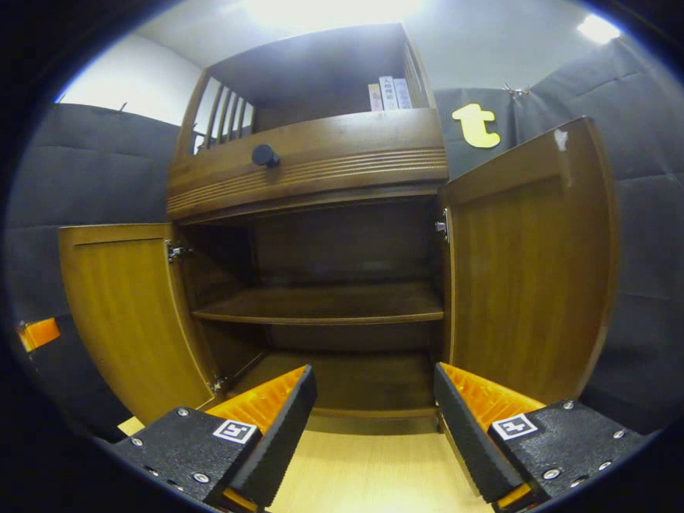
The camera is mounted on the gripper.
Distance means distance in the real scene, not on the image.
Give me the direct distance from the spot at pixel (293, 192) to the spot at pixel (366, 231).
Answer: 37.6 cm
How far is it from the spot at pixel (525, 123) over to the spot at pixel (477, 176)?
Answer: 113.6 cm
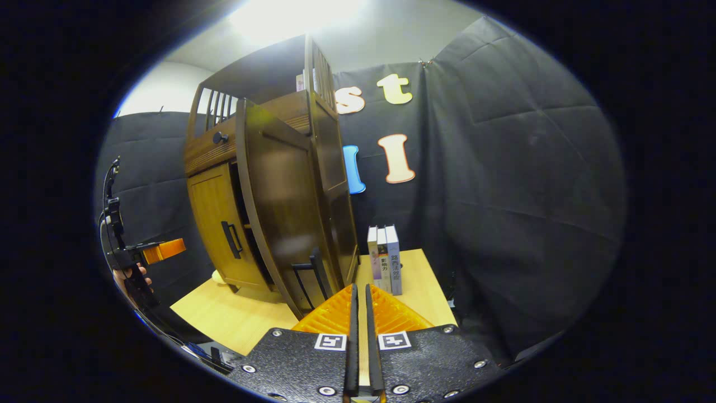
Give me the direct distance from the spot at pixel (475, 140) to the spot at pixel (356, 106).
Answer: 76.8 cm
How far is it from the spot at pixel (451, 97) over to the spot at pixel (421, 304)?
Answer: 110.1 cm
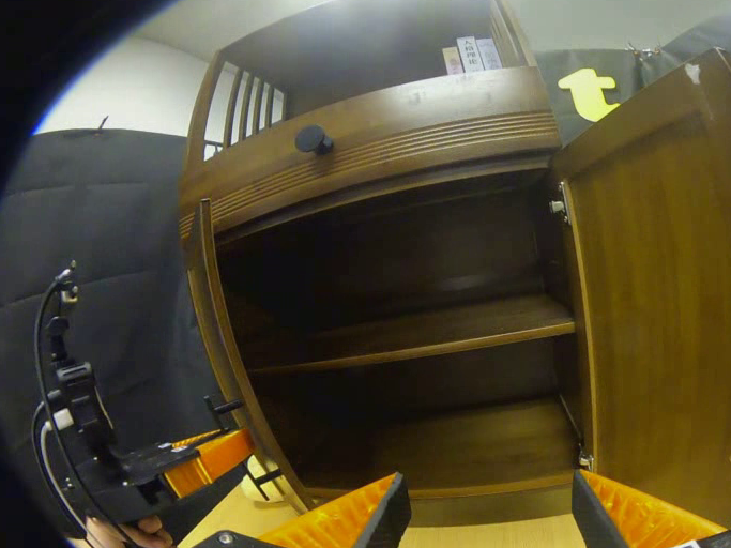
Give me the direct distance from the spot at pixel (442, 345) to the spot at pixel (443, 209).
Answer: 42.6 cm
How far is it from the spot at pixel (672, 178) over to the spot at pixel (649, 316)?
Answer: 12.1 cm
